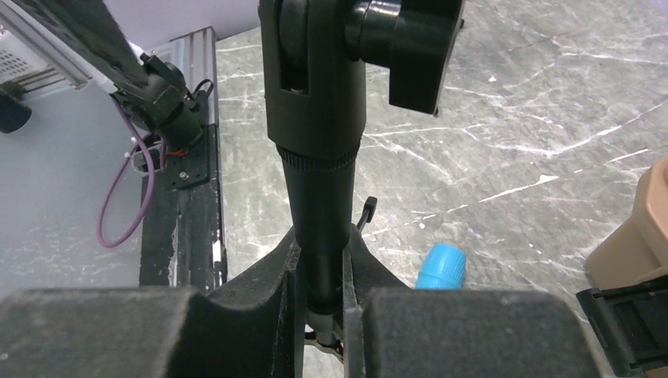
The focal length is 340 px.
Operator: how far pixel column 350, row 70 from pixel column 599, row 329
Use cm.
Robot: I'd say 23.9 cm.
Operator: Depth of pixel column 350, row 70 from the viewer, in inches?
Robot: About 2.7 in.
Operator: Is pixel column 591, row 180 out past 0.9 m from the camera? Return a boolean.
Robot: false
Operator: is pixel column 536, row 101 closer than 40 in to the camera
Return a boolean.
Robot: true
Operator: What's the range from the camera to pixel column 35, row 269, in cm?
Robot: It's roughly 50.6 cm from the lens.
